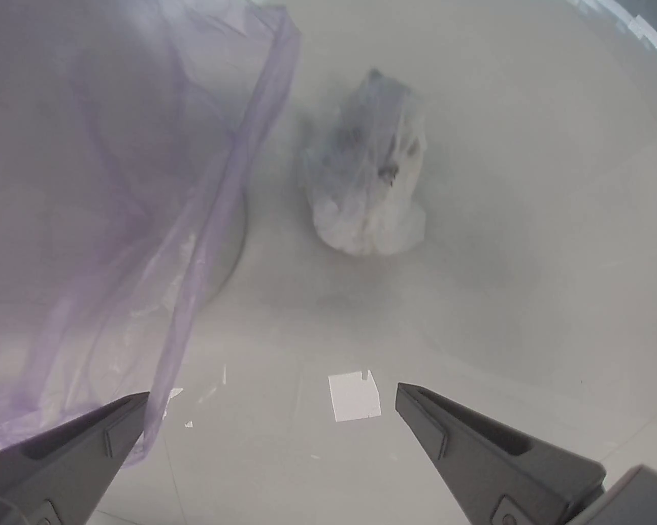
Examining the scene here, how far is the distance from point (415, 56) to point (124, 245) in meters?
0.358

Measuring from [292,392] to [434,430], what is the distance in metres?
0.131

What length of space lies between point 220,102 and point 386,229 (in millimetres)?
207

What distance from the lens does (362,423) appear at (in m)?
0.177

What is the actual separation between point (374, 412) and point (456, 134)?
24.3 cm

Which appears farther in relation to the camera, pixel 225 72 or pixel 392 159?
pixel 225 72

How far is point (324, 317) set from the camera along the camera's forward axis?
0.193 m

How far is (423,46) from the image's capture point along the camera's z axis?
0.814 feet

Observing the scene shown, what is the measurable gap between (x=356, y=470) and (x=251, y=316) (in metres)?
0.146

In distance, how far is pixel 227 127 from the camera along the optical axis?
218mm

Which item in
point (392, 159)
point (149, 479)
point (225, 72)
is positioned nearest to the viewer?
point (392, 159)

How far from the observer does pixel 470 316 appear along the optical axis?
0.191 meters

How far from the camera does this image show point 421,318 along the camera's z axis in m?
0.191

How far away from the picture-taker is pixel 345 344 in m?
0.189

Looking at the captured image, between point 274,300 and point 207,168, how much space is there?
13.2 centimetres

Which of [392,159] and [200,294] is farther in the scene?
[200,294]

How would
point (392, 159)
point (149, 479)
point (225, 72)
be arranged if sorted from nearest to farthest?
point (392, 159)
point (149, 479)
point (225, 72)

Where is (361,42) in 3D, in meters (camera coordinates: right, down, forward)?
(0.048, -0.250, 0.251)

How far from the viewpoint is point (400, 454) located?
0.171m

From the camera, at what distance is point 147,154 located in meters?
0.206

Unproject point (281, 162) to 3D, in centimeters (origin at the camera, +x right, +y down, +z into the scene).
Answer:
(-3.9, -8.8, 22.0)

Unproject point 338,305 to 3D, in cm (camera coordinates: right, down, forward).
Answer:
(0.8, 3.1, 19.5)
